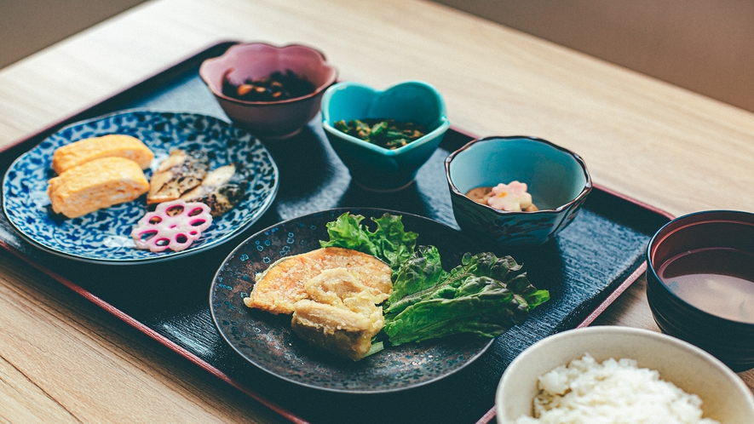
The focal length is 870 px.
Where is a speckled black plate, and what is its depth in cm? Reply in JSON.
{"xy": [312, 361], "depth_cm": 51.6}
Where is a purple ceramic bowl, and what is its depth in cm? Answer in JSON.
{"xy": [264, 66], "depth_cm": 73.0}
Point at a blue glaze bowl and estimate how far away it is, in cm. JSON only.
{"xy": [526, 167], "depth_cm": 62.1}
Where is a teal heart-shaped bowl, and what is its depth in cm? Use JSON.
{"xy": [384, 106], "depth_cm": 67.5}
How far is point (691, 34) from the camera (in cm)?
85.8
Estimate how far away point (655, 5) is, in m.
0.867
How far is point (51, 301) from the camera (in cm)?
57.2
